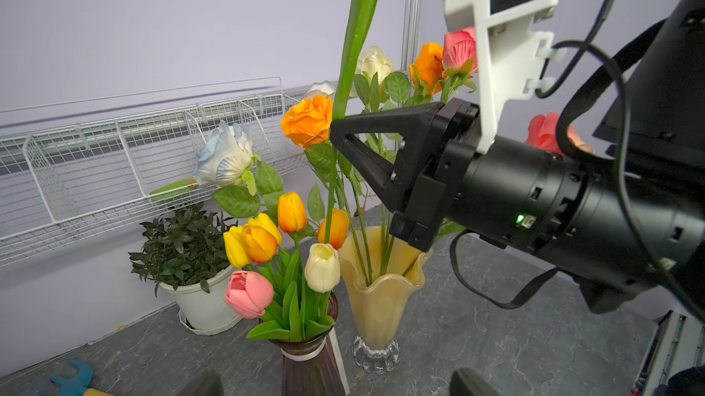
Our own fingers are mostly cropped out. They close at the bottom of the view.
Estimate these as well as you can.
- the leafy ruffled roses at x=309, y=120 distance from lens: 346 millimetres
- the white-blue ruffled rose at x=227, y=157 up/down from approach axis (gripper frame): 23 millimetres up
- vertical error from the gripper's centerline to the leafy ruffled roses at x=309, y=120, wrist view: 53 millimetres up
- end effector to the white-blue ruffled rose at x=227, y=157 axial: 243 millimetres
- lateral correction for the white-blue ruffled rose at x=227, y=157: 117 millimetres to the left
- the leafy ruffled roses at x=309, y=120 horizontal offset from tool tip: 27 millimetres to the left
